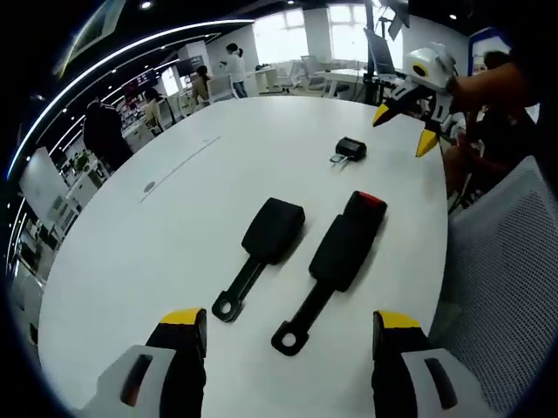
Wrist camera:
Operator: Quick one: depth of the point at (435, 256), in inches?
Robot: Roughly 7.1 in.
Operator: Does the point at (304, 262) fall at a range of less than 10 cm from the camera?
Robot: No.
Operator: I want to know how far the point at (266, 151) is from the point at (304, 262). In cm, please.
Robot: Roughly 25.2 cm.
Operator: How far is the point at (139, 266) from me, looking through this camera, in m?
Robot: Roughly 0.221 m.
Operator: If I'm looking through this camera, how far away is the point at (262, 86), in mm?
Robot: Roughly 3141 mm.
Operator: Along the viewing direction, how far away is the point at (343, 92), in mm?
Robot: Roughly 1976 mm.
